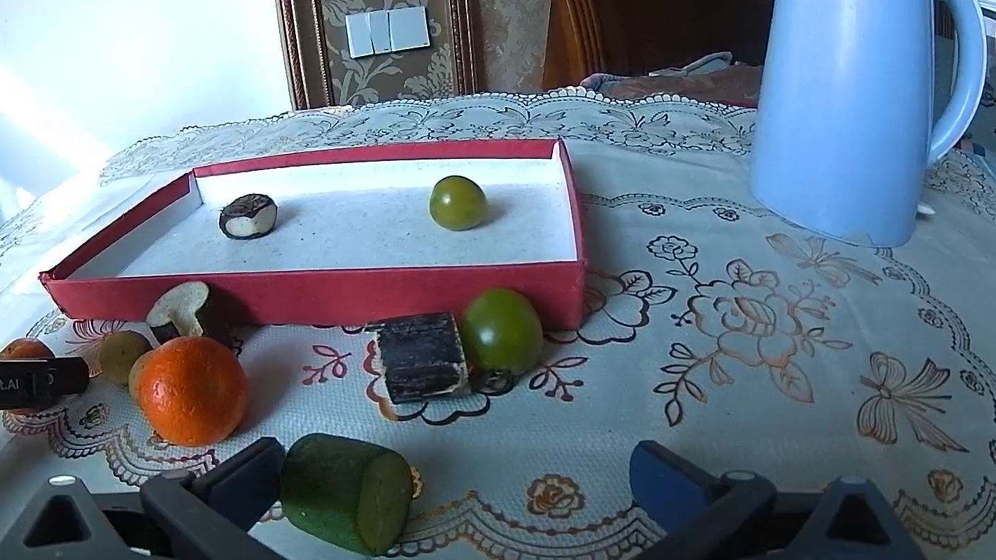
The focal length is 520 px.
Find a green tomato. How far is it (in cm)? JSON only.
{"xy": [502, 330], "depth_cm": 19.2}
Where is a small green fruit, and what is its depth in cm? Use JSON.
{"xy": [458, 203], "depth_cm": 30.0}
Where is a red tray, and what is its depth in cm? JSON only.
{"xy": [306, 302], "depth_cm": 23.5}
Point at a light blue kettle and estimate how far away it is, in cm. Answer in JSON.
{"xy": [859, 77], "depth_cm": 23.5}
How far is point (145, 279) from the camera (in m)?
0.234
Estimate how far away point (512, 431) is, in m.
0.184
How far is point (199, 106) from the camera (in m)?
0.849
